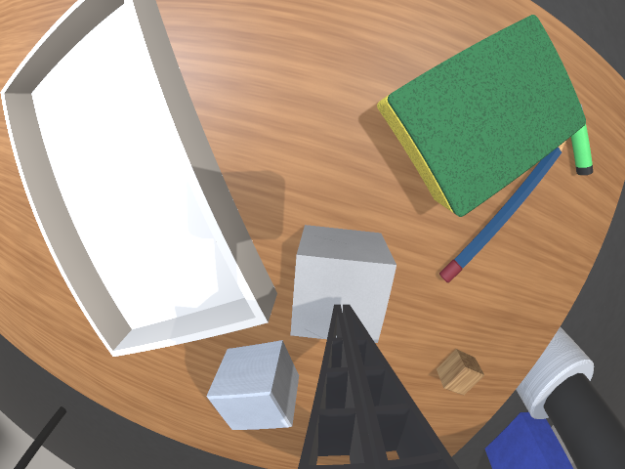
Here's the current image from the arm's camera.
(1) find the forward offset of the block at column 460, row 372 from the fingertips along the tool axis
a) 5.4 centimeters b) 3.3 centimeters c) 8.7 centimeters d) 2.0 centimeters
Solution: b
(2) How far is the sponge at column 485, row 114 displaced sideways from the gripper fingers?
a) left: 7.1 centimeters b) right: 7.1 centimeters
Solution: b
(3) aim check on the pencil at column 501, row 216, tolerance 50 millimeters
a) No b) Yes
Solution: a
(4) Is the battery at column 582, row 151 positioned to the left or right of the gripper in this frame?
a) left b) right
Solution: b
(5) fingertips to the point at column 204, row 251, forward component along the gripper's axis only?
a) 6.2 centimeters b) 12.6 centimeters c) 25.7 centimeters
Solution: a
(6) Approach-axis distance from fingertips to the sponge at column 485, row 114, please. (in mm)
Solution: 13 millimeters
